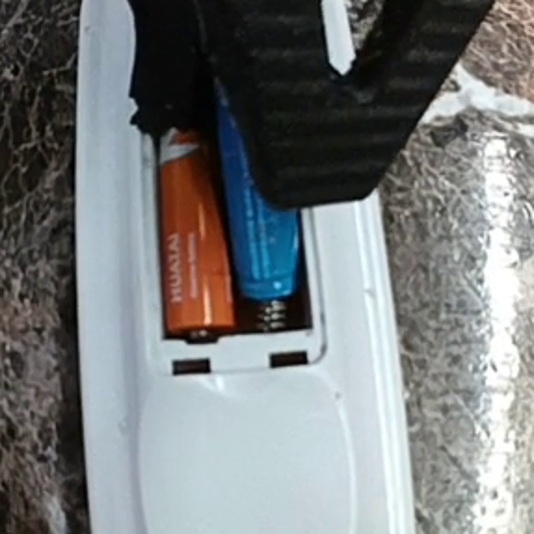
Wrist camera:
Q: Give me a length estimate for the orange battery seen at 198,283. No need to be exact.
A: 31 mm.
